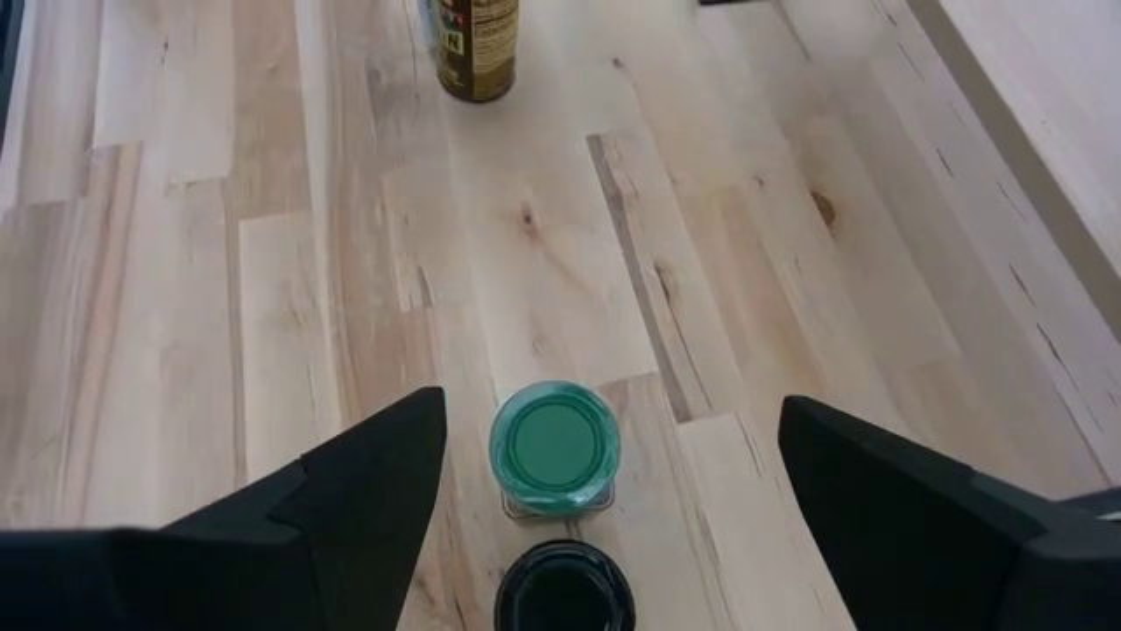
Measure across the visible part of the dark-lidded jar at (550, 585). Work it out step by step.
Real size ≈ 4.1 cm
Opposite edges: (500, 585), (627, 585)
Size in the image = 627 - 500 = 127 px
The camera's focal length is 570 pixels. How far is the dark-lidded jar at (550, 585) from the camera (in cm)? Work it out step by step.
Distance = focal length × real size / size in the image = 570 × 4.1 / 127 = 18.4 cm
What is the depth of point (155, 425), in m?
0.295
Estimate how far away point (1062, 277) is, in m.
0.349
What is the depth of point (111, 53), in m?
0.388
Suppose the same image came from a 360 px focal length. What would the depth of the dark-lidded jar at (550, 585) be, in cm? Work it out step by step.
Distance = focal length × real size / size in the image = 360 × 4.1 / 127 = 11.6 cm
